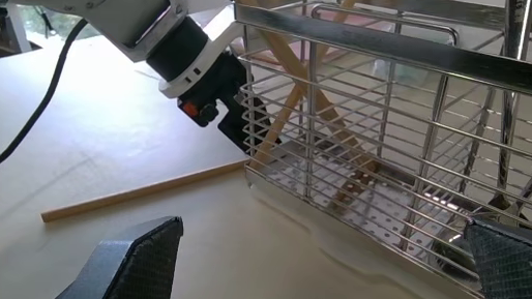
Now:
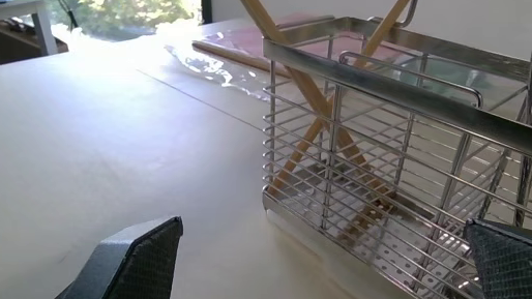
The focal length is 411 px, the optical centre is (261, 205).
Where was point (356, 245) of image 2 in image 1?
[345, 212]
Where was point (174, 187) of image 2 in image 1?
[156, 171]
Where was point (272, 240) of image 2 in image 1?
[258, 215]
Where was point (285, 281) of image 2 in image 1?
[273, 253]
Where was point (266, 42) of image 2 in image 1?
[237, 7]
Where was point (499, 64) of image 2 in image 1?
[475, 14]
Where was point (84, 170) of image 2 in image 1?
[62, 160]
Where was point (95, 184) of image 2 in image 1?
[74, 173]
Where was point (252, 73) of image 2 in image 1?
hidden
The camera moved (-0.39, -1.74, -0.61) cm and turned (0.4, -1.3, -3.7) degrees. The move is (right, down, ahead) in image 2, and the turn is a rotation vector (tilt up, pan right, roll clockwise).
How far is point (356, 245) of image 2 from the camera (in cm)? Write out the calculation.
Same point in image 1: (345, 212)
Lens distortion: small
Corrected for the turn = (345, 212) rotated by (-0.4, 1.3, 3.7) degrees = (354, 221)
Disparity in y = 221 - 245 = -24 px
Pixels from centre = 221 - 205 = 16 px
Depth = (focal length · move down - pixels from centre · move ahead) / disparity = (411 · (-1.74) - 16 · (-0.61)) / (-24) = (-715.14 - (-9.76)) / (-24) = -705.38 / (-24) = 29.4 cm
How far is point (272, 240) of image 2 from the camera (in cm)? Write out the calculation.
Same point in image 1: (258, 215)
Lens distortion: small
Corrected for the turn = (258, 215) rotated by (-0.4, 1.3, 3.7) degrees = (267, 218)
Disparity in y = 218 - 240 = -22 px
Pixels from centre = 218 - 205 = 13 px
Depth = (focal length · move down - pixels from centre · move ahead) / disparity = (411 · (-1.74) - 13 · (-0.61)) / (-22) = (-715.14 - (-7.93)) / (-22) = -707.21 / (-22) = 32.1 cm
